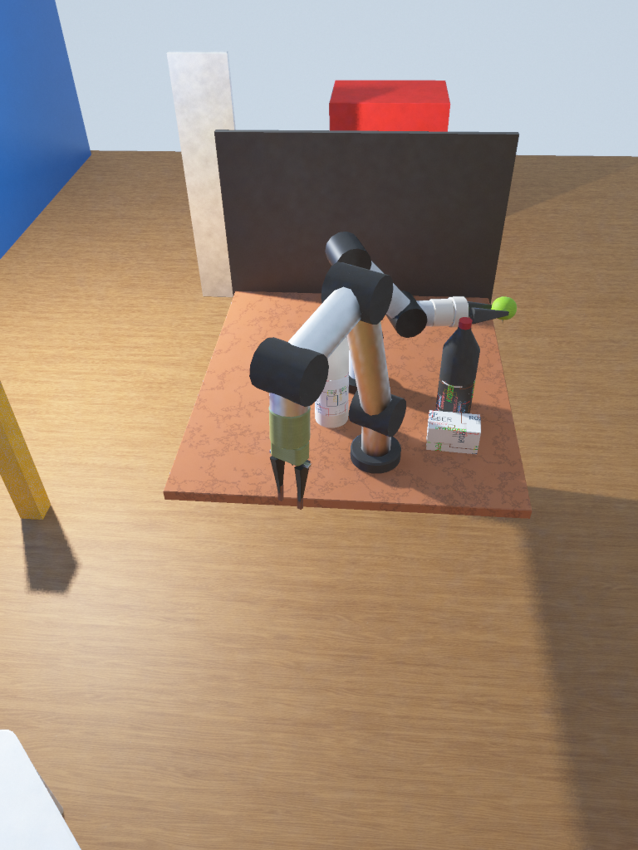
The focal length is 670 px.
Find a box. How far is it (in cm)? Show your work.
Pixel: (453, 432)
Edge pixels: (427, 430), (480, 434)
Apparent size = sqrt((480 - 427)^2 + (434 - 430)^2) = 53 px
Real size: about 12.7 cm
Depth = focal length * real size / apparent size = 670 * 12.7 / 53 = 160.5 cm
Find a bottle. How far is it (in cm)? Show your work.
Pixel: (458, 370)
Edge pixels: (441, 362), (477, 367)
Apparent size = sqrt((477 - 441)^2 + (367 - 362)^2) = 36 px
Real size: about 8.6 cm
Depth = focal length * real size / apparent size = 670 * 8.6 / 36 = 160.1 cm
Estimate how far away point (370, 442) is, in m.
1.586
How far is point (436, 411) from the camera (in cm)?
168.1
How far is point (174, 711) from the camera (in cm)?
207.0
